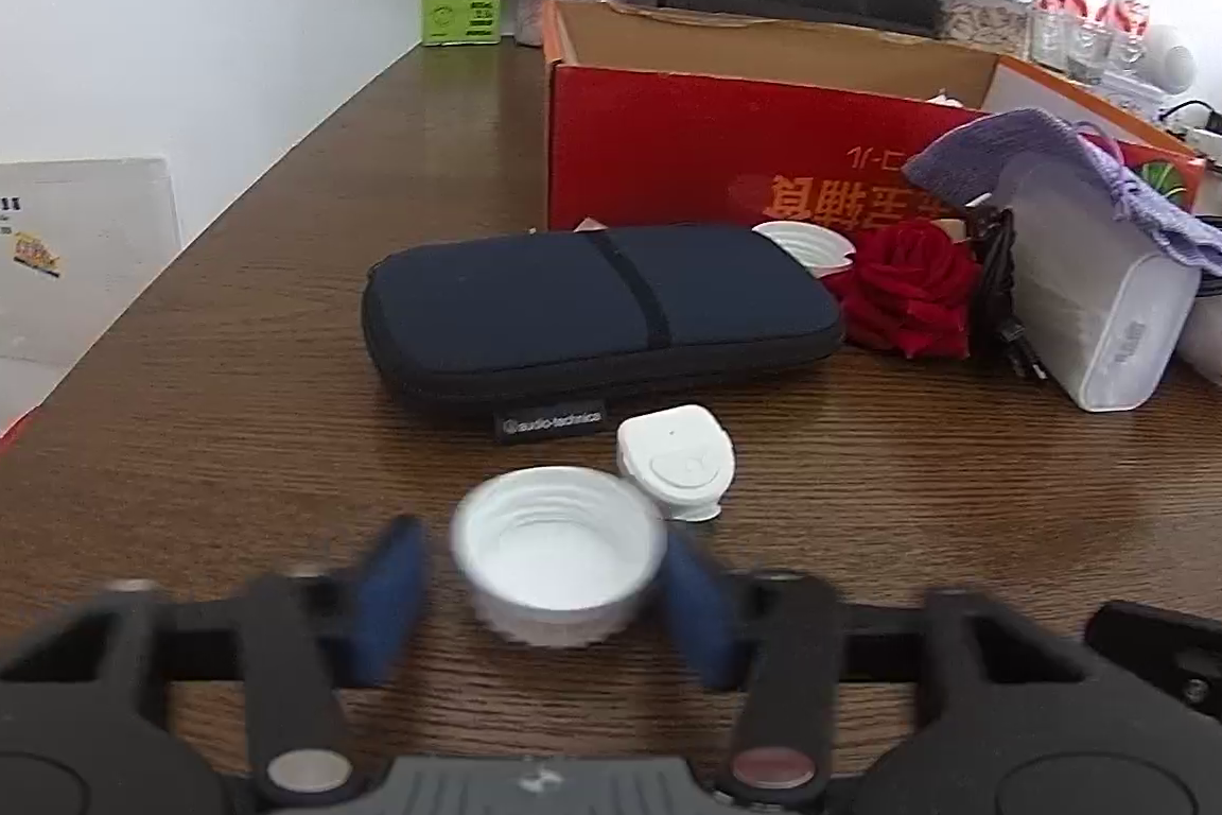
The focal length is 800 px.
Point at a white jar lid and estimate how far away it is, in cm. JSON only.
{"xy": [557, 569], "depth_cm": 15.2}
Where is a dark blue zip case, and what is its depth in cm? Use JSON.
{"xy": [605, 314], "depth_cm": 21.2}
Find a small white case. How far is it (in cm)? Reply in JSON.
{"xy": [679, 460], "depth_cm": 18.6}
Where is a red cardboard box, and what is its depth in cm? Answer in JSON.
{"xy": [721, 144], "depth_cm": 29.1}
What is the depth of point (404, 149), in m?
0.424
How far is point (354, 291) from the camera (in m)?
0.279
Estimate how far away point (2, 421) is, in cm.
115.9
